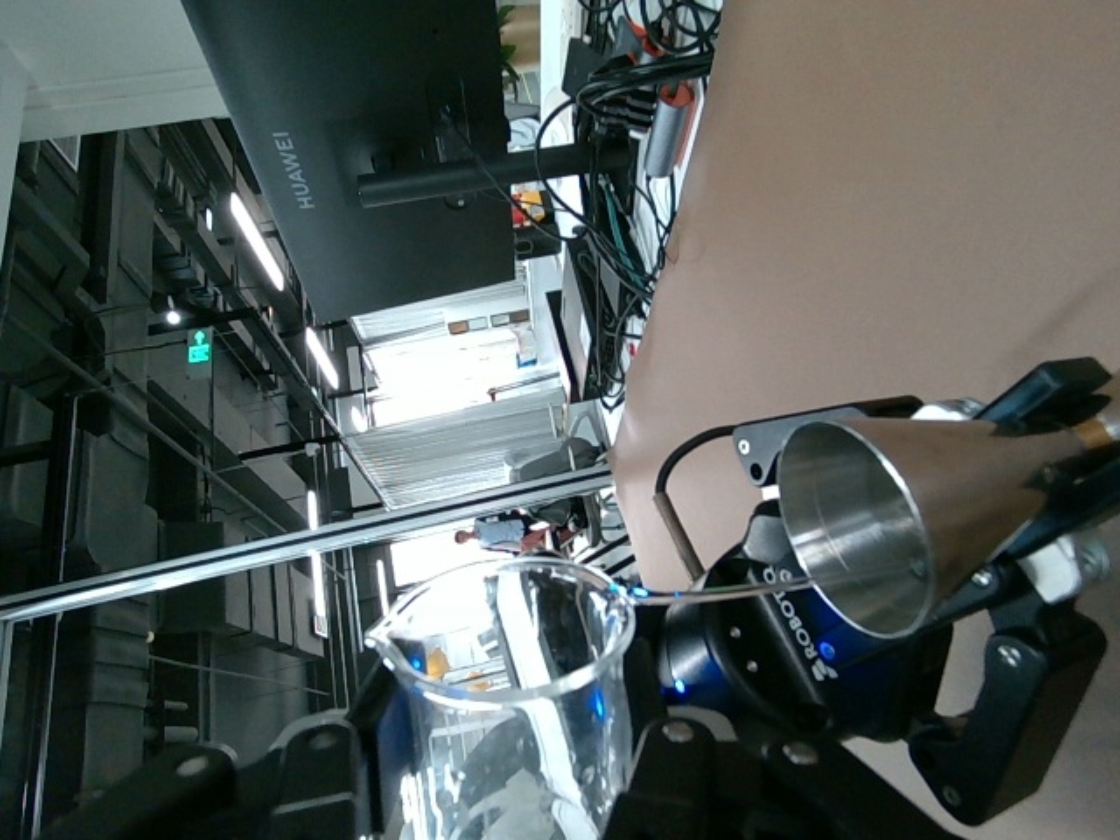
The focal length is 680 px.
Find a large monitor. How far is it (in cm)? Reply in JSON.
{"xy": [343, 91], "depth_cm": 76.1}
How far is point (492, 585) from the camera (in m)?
0.166
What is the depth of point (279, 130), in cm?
77.8
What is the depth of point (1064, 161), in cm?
25.2
